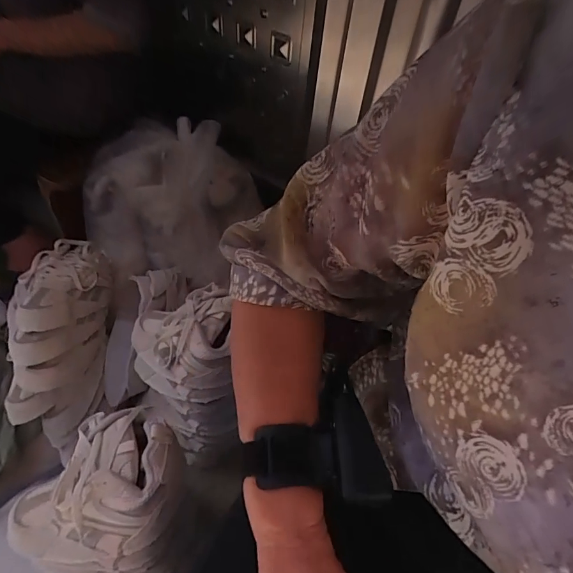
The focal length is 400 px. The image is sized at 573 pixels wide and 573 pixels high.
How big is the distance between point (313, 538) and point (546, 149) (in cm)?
23.4

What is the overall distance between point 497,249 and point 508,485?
118 mm

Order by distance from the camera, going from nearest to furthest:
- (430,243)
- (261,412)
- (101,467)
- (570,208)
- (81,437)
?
(570,208)
(430,243)
(261,412)
(101,467)
(81,437)

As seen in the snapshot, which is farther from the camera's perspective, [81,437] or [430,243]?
[81,437]

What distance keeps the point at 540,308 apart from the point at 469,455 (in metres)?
0.088

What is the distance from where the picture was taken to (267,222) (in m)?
0.294

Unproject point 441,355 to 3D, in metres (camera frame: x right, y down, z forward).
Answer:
(0.078, 0.035, 0.203)

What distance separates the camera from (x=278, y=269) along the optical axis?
267 millimetres

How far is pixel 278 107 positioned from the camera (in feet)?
2.817

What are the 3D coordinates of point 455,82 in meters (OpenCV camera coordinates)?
(0.072, -0.086, 0.168)

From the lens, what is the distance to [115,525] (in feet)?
1.385

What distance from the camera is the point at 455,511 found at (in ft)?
0.784

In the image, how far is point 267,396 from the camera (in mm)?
265

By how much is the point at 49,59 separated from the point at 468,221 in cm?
92.6

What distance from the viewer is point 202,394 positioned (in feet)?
1.778

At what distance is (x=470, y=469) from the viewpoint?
20.9 centimetres

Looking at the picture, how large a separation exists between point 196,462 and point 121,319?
1.108ft

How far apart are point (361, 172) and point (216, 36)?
94.6 centimetres

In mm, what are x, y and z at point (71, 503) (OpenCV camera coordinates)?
(-220, 222, 422)

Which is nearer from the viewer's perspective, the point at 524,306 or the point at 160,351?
the point at 524,306

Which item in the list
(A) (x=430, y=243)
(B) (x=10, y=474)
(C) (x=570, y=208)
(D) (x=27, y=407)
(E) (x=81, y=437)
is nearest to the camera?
(C) (x=570, y=208)

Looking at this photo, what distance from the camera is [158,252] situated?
85.9cm

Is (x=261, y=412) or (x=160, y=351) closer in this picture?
(x=261, y=412)
